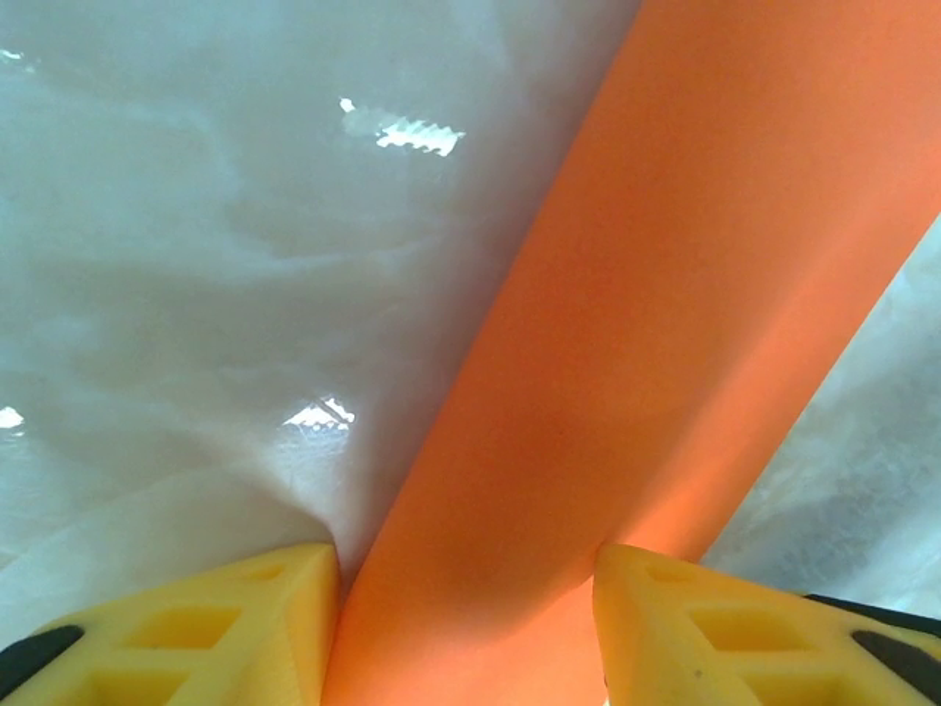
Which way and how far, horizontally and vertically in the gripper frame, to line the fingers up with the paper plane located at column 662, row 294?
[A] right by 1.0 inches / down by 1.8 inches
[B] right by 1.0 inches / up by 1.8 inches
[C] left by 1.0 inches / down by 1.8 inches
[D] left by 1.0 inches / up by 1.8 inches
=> B
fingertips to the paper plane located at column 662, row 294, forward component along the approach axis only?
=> 0.2 inches
